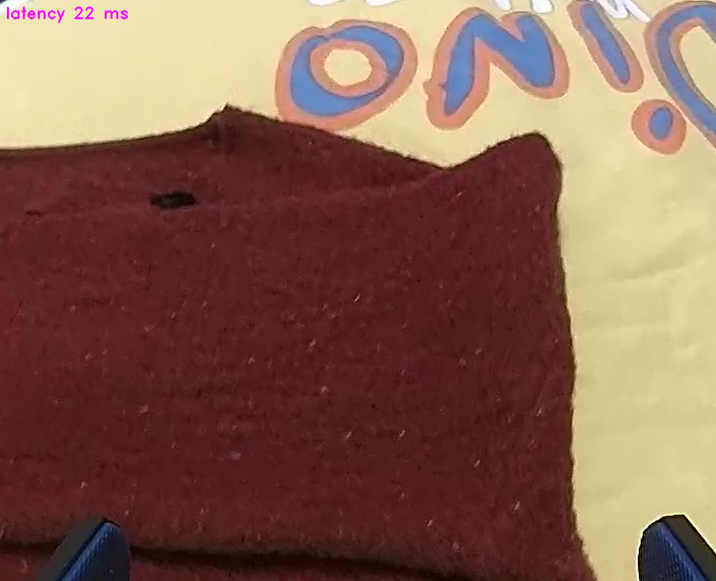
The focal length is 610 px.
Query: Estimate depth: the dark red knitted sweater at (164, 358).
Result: 222 millimetres
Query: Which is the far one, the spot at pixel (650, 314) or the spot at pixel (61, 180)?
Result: the spot at pixel (61, 180)
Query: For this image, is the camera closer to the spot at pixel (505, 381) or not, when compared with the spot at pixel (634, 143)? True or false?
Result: true
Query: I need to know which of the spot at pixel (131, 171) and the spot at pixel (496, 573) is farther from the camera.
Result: the spot at pixel (131, 171)
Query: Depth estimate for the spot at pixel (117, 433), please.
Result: 207 millimetres
